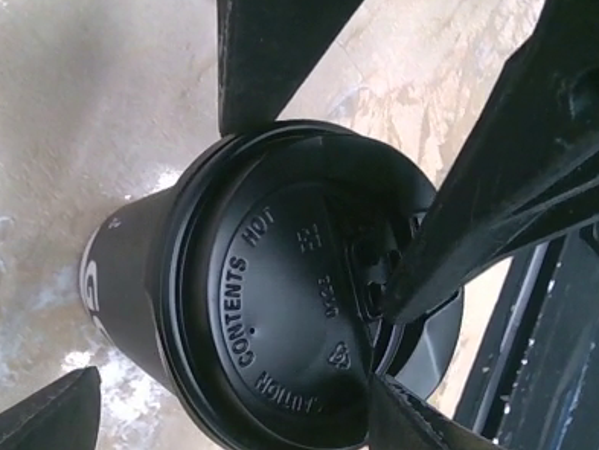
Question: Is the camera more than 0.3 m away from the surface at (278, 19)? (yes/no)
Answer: no

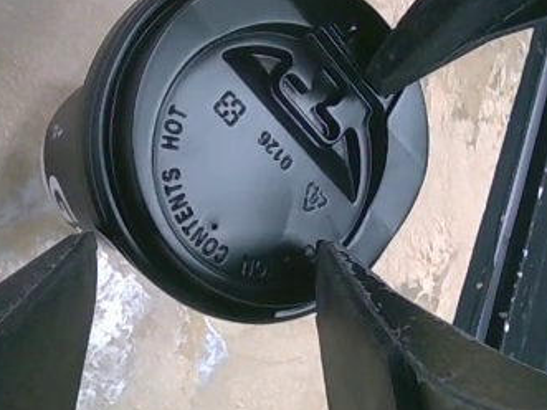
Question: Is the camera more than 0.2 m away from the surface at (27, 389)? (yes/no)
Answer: no

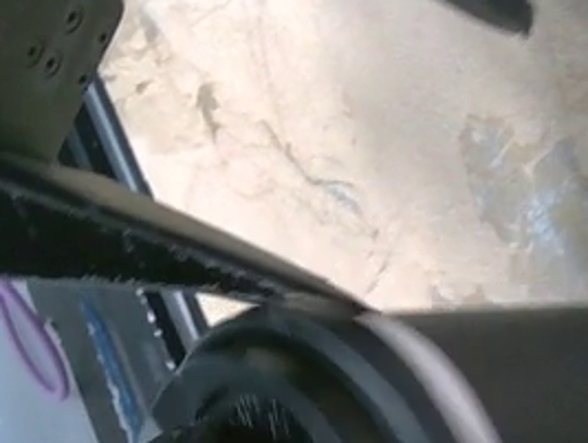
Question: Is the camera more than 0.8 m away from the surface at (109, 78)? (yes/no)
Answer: no

